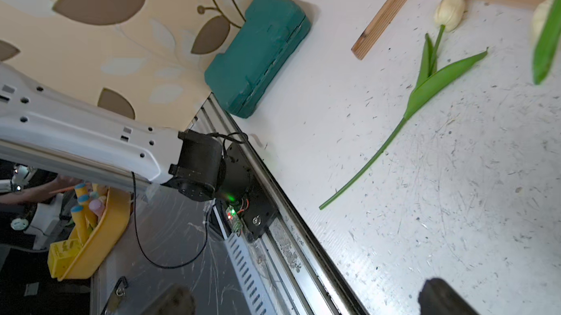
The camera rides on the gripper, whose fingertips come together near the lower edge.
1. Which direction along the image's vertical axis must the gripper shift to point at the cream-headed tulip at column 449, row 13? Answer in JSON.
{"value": "up"}
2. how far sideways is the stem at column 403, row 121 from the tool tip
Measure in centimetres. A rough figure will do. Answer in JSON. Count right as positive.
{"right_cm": 13}
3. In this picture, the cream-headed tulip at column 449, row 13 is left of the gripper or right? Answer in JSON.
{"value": "right"}
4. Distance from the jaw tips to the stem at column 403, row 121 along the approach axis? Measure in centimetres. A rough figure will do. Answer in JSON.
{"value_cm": 26}
